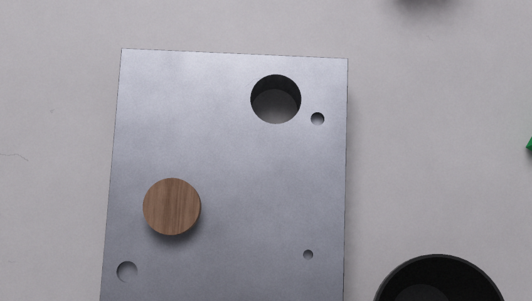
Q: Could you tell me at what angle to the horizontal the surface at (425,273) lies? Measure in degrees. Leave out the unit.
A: 52
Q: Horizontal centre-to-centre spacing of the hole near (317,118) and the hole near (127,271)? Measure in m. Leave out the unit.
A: 0.151
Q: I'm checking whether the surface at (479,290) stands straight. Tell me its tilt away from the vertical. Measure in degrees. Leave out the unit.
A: 22
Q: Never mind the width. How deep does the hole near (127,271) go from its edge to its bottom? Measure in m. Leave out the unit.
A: 0.005
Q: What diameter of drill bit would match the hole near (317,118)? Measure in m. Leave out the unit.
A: 0.009
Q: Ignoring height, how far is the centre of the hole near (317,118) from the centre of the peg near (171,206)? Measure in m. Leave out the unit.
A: 0.106
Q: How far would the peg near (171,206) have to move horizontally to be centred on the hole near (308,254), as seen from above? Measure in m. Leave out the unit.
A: 0.088
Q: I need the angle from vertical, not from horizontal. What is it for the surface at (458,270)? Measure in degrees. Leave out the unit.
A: 22
